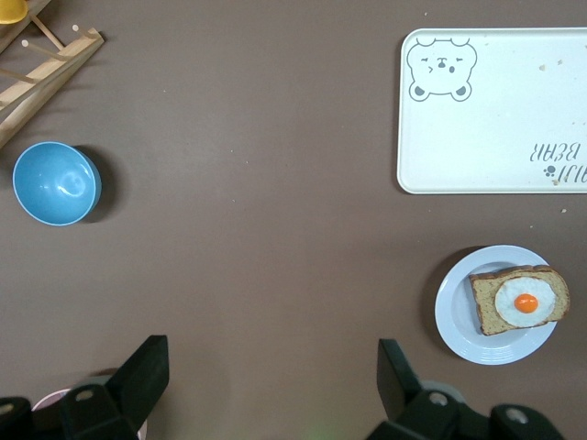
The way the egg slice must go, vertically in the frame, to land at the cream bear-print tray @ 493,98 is up.
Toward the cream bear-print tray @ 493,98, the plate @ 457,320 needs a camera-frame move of 44 millimeters to the right, 384 millimeters up and 40 millimeters back.
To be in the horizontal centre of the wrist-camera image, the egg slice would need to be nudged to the left.
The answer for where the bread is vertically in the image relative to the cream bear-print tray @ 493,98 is down.
